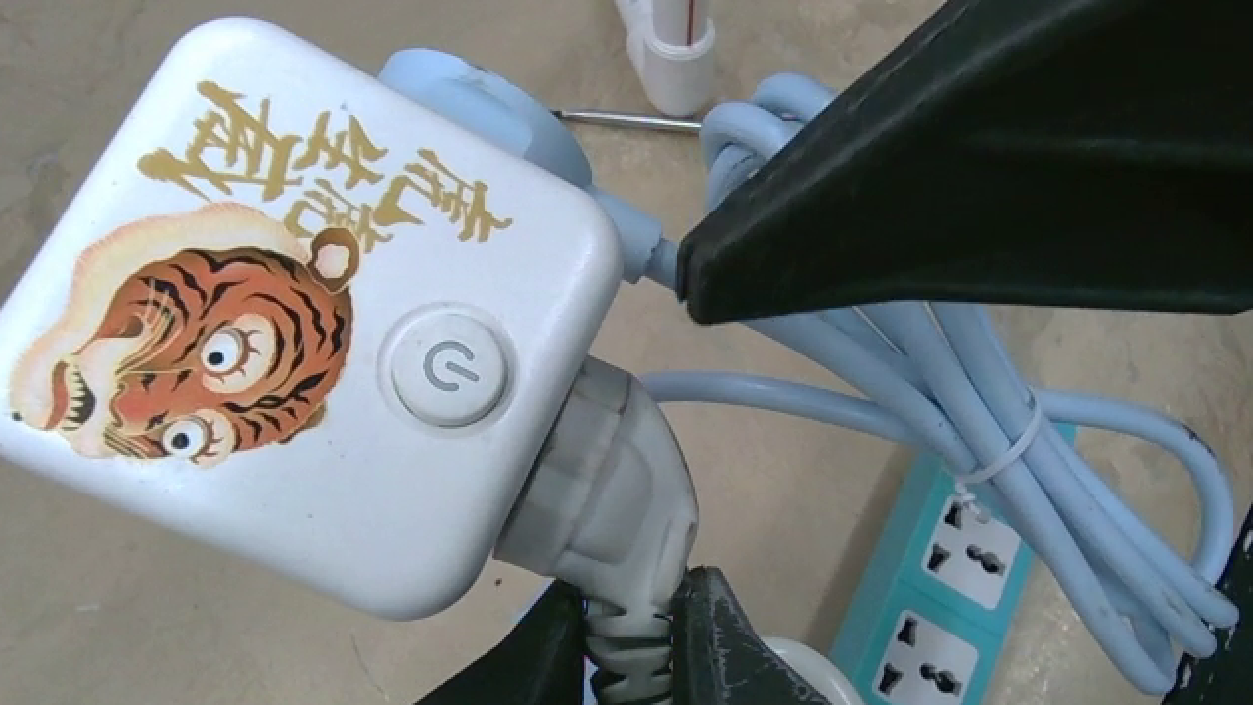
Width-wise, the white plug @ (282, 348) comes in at 2 in.
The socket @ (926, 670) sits 12 in from the camera.
